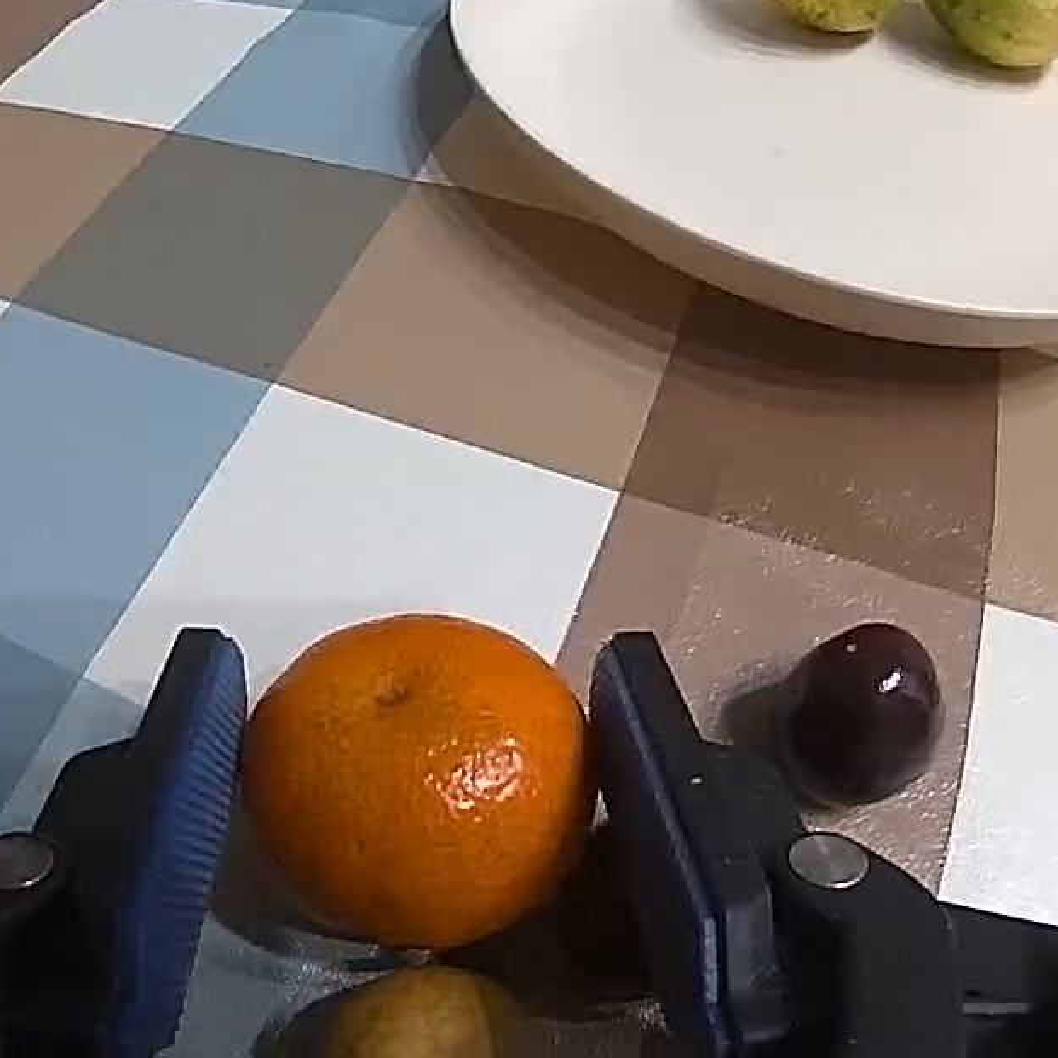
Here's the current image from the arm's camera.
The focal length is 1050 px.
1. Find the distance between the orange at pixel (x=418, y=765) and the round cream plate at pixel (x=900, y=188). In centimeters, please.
18.0
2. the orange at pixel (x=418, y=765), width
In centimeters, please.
3.9
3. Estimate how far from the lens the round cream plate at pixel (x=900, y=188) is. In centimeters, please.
21.7
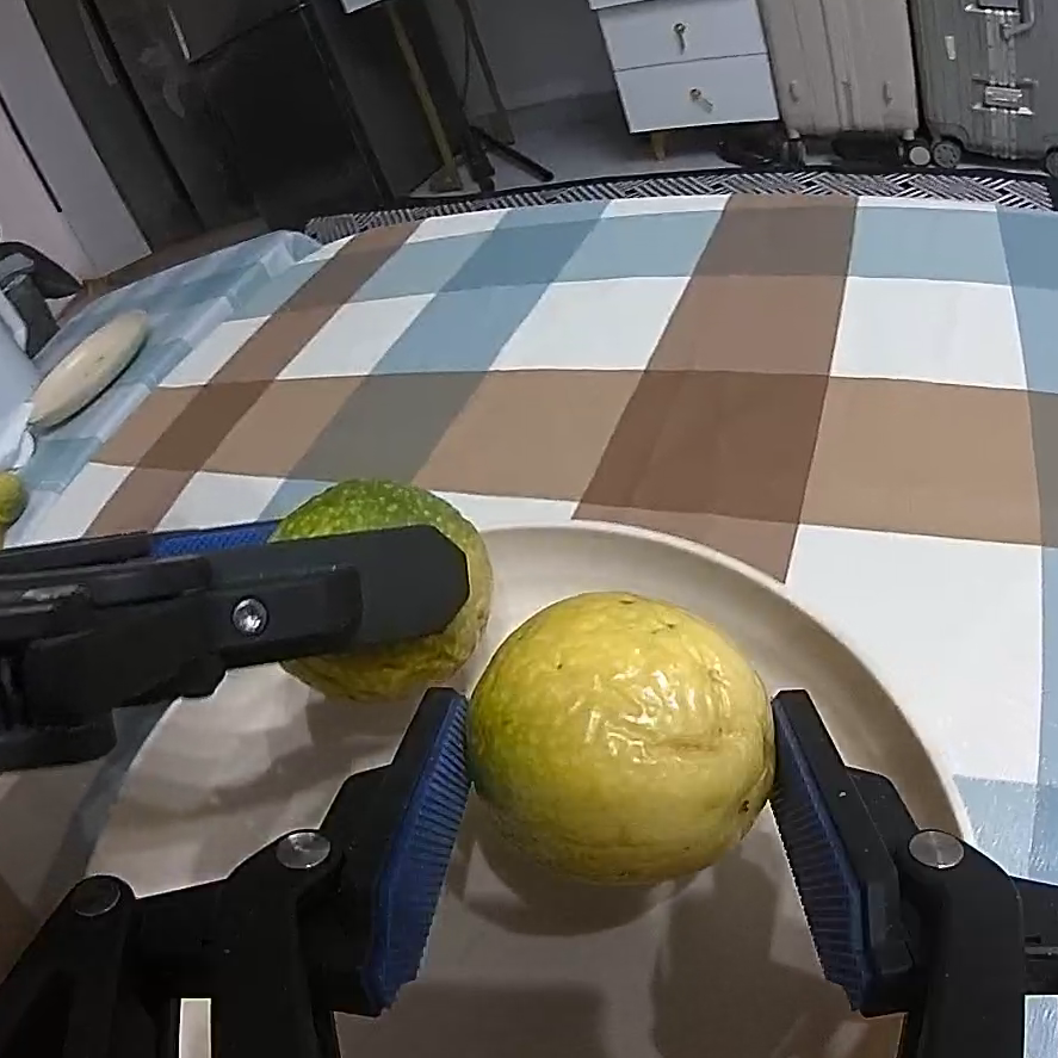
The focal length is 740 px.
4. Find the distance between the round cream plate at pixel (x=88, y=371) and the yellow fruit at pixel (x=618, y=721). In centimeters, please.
86.3
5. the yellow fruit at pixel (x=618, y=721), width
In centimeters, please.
4.7
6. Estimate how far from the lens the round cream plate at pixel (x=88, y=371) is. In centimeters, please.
67.1
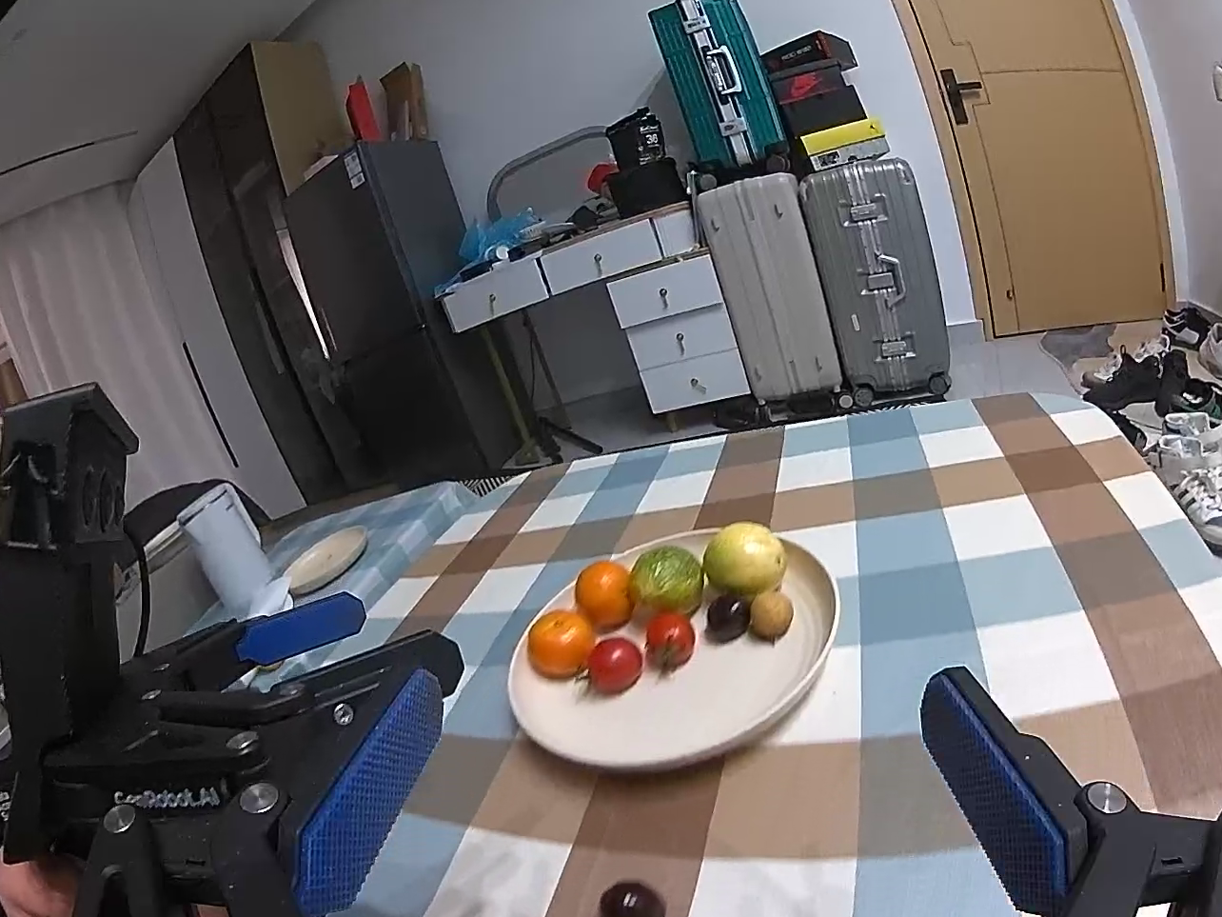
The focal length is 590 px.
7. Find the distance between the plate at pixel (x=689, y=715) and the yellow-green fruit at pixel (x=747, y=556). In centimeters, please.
9.9
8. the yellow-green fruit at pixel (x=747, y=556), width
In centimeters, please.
4.9
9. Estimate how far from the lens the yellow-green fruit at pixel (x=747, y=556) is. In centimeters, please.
34.0
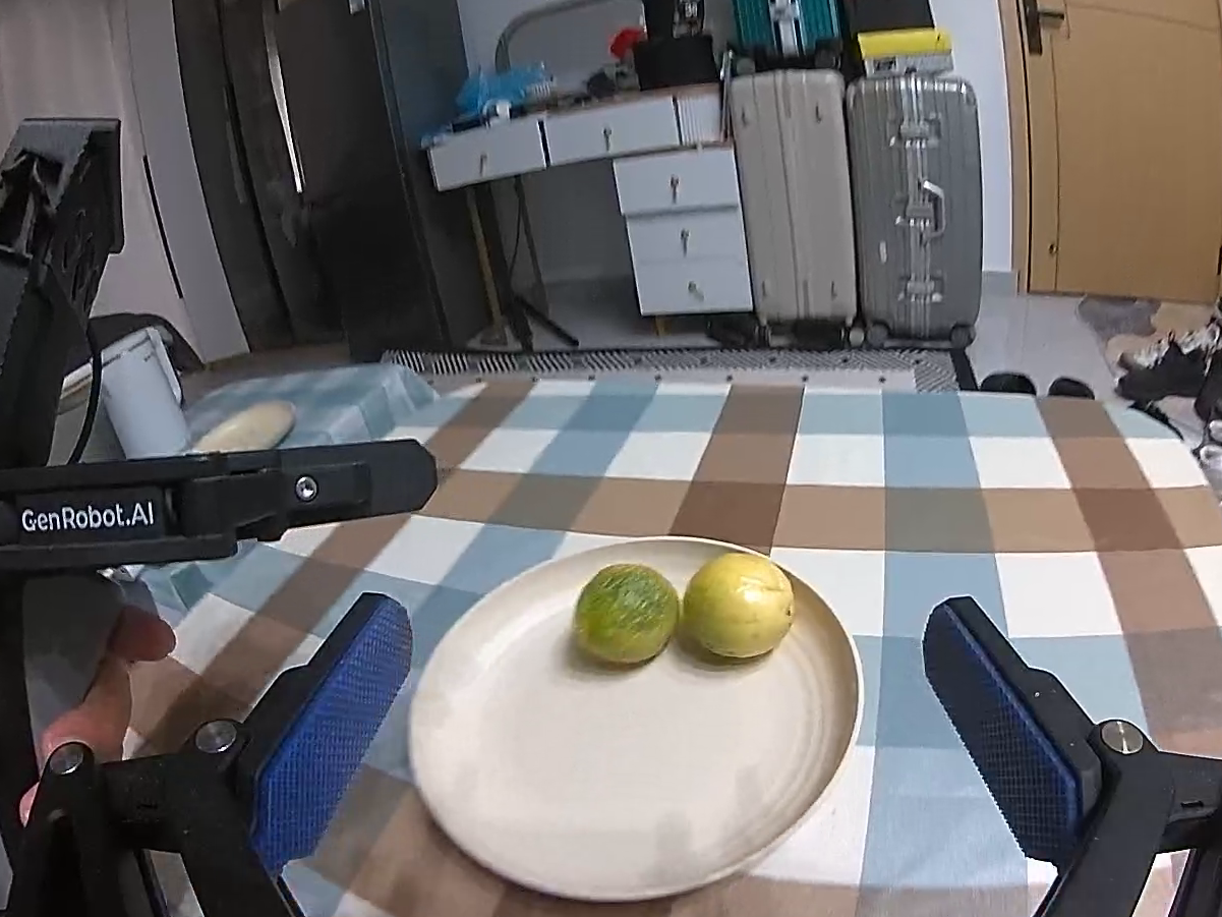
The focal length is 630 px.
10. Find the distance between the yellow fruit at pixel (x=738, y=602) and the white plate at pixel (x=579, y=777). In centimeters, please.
10.3
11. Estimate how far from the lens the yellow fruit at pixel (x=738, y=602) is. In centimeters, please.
26.1
